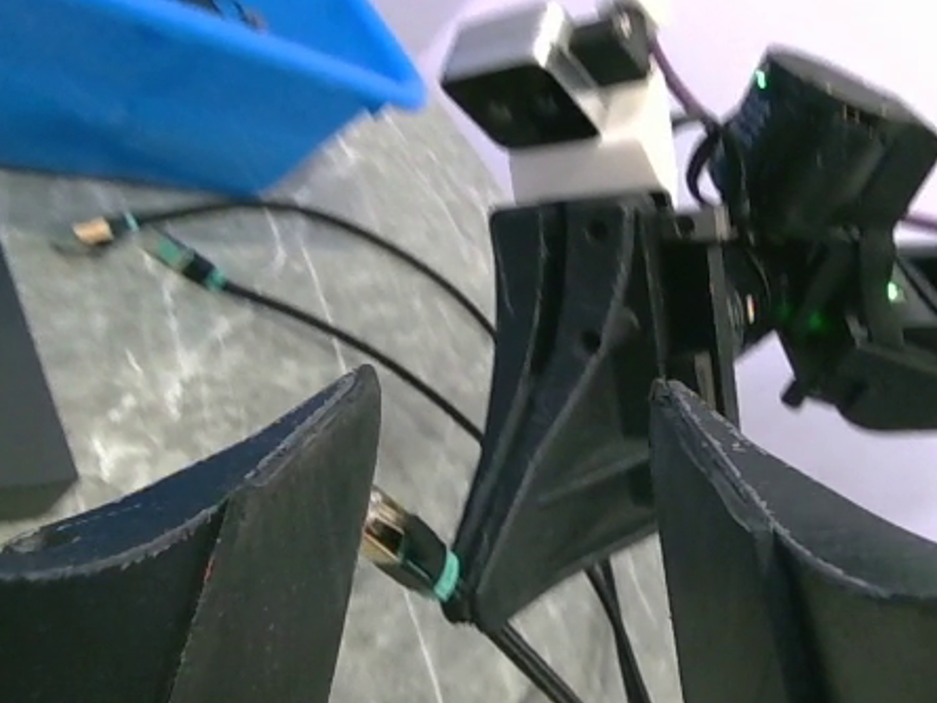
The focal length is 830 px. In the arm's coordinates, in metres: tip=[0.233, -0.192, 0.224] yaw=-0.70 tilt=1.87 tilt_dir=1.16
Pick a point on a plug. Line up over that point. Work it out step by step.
Plug: at (401, 548)
Spot straight below the gripper: below the image
Gap right in the image ≈ 0.017 m
Gap up in the image ≈ 0.014 m
Image right, in the arm's axes = (cos(yaw), sin(yaw)) = (cos(-0.70), sin(-0.70)) = (0.765, -0.644)
Image up, in the arm's axes = (-sin(yaw), cos(yaw)) = (0.644, 0.765)
Move = gap right * image right + gap up * image up = 0.017 * (0.765, -0.644) + 0.014 * (0.644, 0.765) = (0.022, 0.000) m
Target = tip + move = (0.233, -0.192) + (0.022, 0.000) = (0.255, -0.192) m
Length of the move = sqrt(0.022^2 + 0.000^2) = 0.022 m
Lined up already (within 0.02 m)? 0.022 >= 0.02, so no
